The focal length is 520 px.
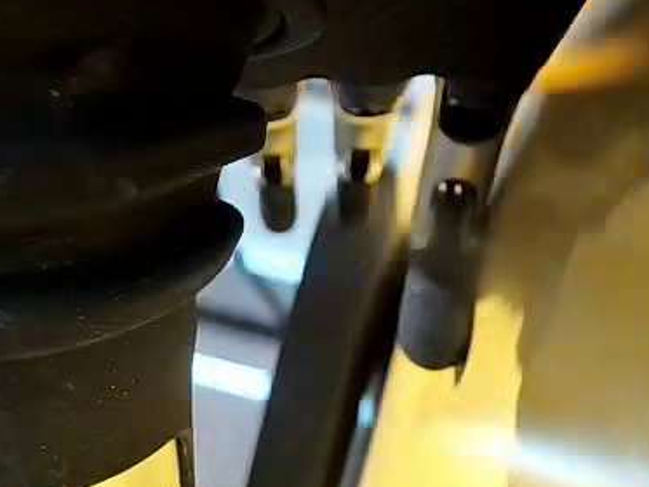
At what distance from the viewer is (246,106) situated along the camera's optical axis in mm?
65

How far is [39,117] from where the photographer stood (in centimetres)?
4.8

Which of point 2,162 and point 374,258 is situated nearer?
point 2,162

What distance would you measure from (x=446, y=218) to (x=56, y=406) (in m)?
0.090

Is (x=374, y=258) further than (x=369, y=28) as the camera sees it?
Yes

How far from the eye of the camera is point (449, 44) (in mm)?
83

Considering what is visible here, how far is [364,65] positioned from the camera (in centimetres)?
8.7

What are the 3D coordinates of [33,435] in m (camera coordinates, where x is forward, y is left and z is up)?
(0.059, 0.035, -0.023)

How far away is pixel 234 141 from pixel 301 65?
29 mm

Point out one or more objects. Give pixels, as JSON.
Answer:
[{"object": "yellow shelf", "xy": [648, 420]}]

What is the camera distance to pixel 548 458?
11.3cm

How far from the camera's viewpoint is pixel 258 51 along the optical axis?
7.0 centimetres

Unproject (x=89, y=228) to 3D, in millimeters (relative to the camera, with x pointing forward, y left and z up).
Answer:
(53, 24, 2)

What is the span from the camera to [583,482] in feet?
0.337

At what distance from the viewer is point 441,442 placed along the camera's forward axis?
147mm

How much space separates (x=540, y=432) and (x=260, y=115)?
0.093 meters

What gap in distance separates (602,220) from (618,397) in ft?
0.131

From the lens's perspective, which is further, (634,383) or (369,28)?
(634,383)
